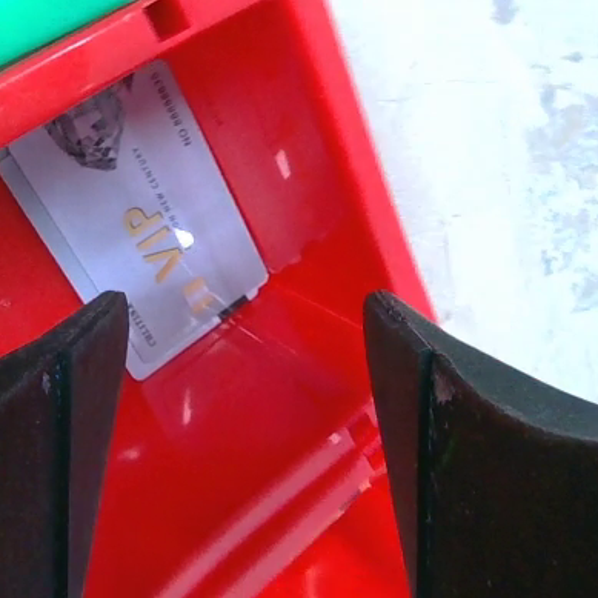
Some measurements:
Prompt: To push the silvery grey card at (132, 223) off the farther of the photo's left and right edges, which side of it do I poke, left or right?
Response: left

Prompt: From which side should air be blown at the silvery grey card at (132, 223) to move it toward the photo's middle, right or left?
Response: left

